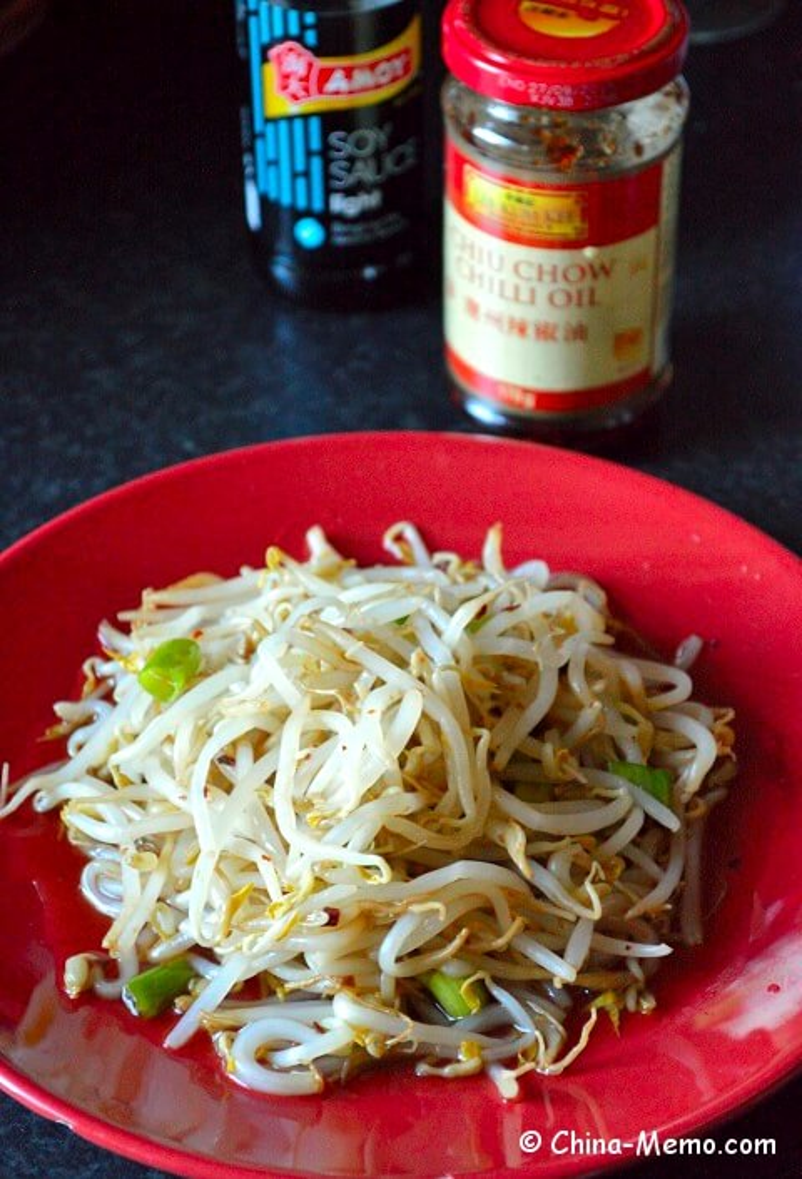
<question>Could you tell me the width of the jar label located at (558,286)? Measure in inches. Just the number.</question>
<answer>2.5</answer>
<question>Could you tell me the width of the chopped spring onion located at (157,987)? Measure in inches. Just the number.</question>
<answer>0.4</answer>
<question>How long is the chopped spring onion located at (157,987) in actual size? Measure in inches. Just the number.</question>
<answer>0.7</answer>
<question>What's the camera's distance to the chopped spring onion located at (157,987)? Measure in inches. Just the number.</question>
<answer>23.9</answer>
<question>How far back from the lens is the jar label located at (558,286)? Measure in inches. Just the number.</question>
<answer>28.0</answer>
